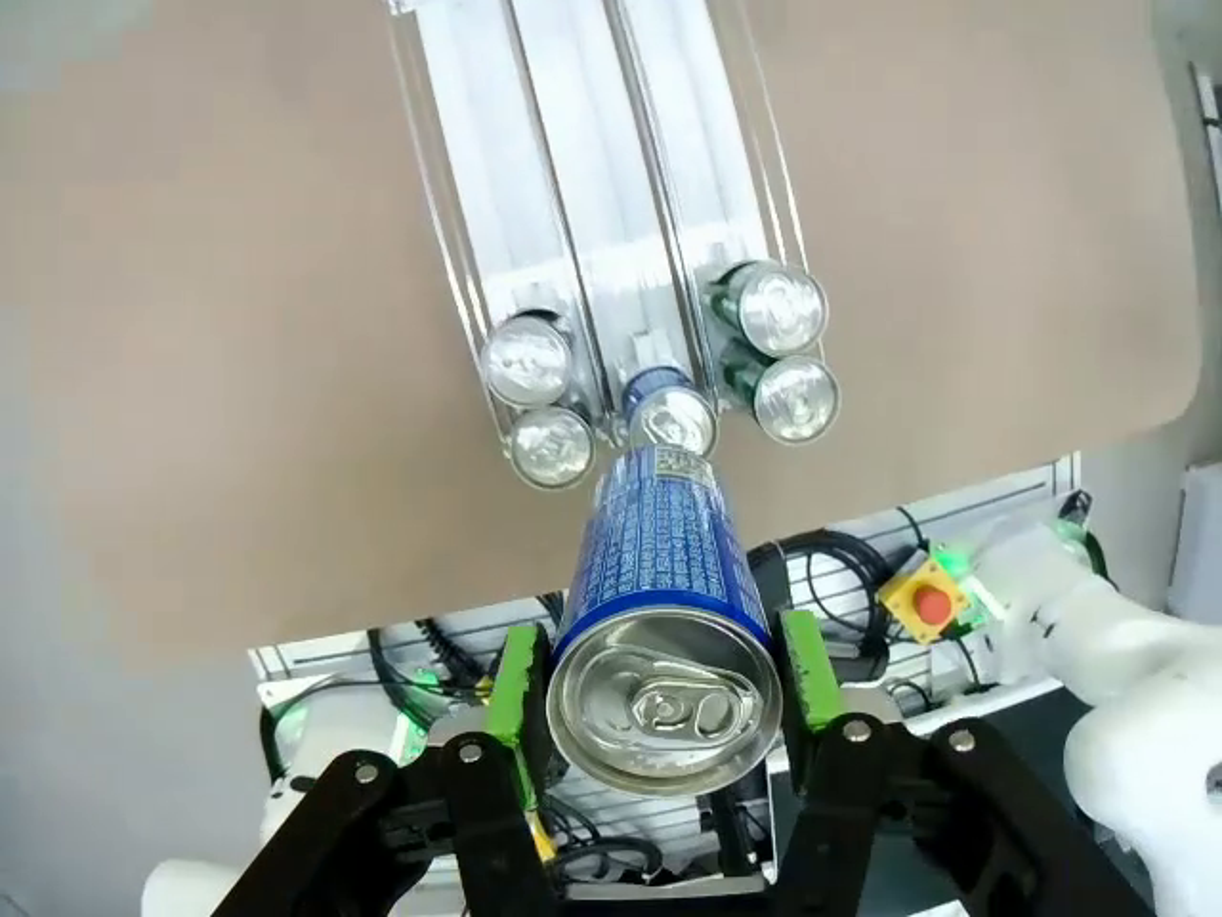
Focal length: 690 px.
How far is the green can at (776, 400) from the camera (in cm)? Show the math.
Physical size ≈ 4.7 cm
Edges: (770, 437), (785, 358)
Apparent size = √((785 − 770)² + (437 − 358)²) = 80 px
Depth = focal length × physical size / apparent size = 690 × 4.7 / 80 = 40.5 cm
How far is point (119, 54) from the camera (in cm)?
41.9
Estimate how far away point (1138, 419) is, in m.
0.549
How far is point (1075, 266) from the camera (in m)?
0.506
